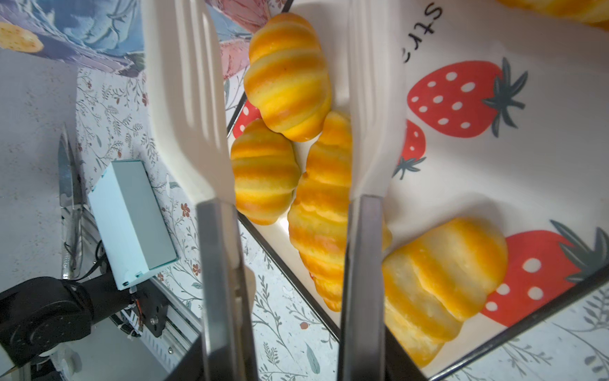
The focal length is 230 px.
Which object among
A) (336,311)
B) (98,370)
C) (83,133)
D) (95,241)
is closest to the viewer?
(336,311)

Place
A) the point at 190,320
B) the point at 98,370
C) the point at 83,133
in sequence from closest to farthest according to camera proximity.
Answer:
the point at 190,320, the point at 83,133, the point at 98,370

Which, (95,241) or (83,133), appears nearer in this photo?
(83,133)

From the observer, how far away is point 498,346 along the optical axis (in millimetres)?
158

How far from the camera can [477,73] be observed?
5.98 inches

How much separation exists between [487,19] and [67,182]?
677mm

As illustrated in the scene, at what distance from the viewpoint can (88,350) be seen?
55.1cm

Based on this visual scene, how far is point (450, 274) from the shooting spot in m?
0.147

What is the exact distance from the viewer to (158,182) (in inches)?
13.29

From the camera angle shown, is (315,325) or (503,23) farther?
(315,325)

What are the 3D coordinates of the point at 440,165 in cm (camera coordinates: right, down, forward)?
(9.7, -1.7, 16.9)

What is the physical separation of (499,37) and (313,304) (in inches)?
9.10

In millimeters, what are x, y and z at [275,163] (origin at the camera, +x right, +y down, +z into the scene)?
(-25, -21, 196)

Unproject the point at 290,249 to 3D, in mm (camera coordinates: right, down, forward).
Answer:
(-14, 54, 235)

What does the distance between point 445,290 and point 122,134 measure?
0.464 meters

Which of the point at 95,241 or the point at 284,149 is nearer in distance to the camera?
the point at 284,149

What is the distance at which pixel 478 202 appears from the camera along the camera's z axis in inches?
6.38

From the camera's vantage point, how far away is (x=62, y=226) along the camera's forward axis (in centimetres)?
54.0

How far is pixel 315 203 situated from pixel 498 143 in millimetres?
123

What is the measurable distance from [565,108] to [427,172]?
77 mm

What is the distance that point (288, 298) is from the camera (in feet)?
0.832

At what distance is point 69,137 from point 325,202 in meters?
0.567

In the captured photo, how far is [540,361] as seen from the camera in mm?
163
